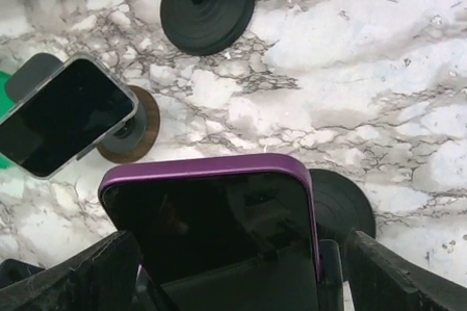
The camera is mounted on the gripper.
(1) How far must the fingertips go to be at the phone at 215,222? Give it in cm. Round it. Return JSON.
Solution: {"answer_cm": 1}
